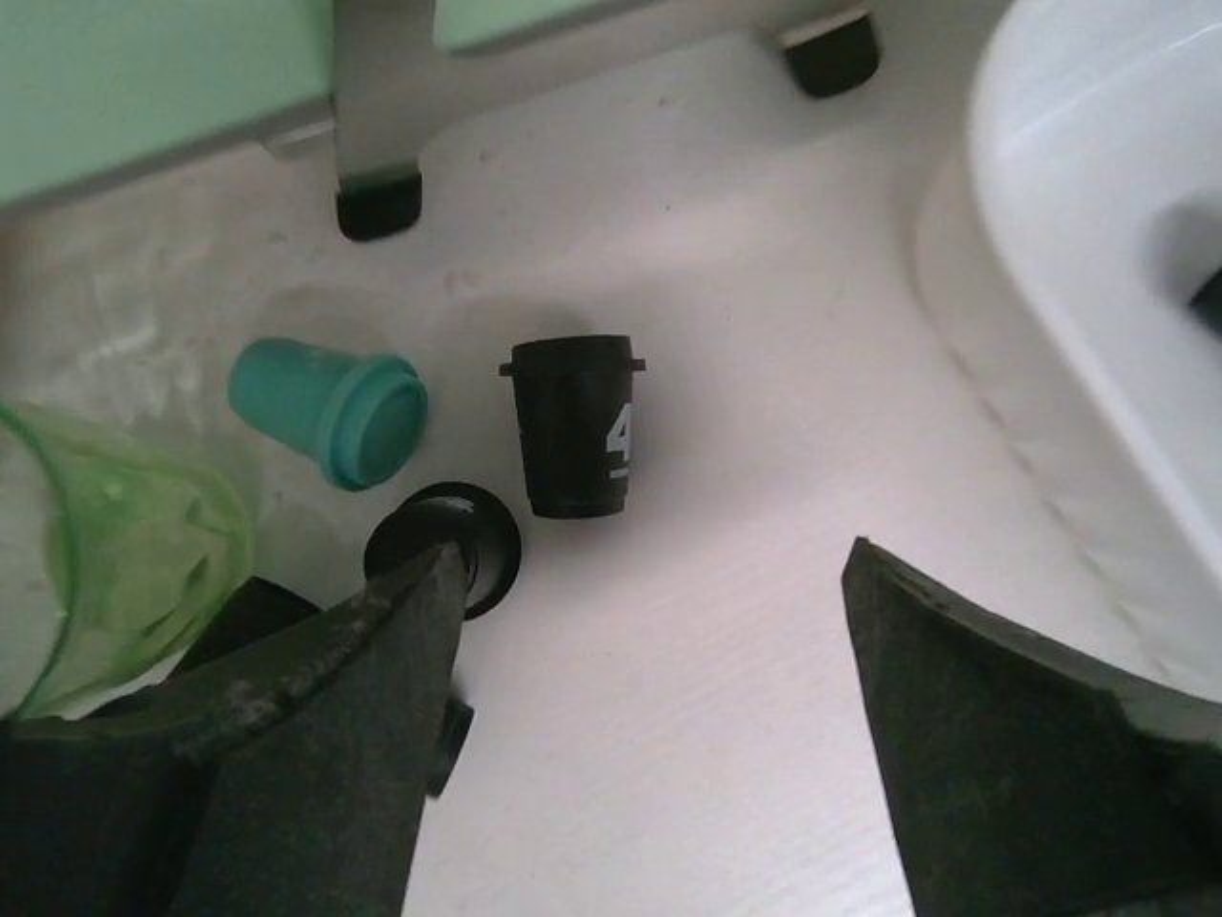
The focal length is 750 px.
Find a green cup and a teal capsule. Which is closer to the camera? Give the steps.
Green cup: at (115, 554), depth ≈ 14.4 cm
Teal capsule: at (335, 405), depth ≈ 17.3 cm
Compare the depths: 14.4 < 17.3
Closer to the camera: green cup
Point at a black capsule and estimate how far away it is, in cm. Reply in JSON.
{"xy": [575, 426], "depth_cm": 17.6}
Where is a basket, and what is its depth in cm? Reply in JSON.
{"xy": [1108, 287], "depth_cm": 19.5}
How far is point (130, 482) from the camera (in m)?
0.160
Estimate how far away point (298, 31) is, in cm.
15.0
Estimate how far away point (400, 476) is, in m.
0.203
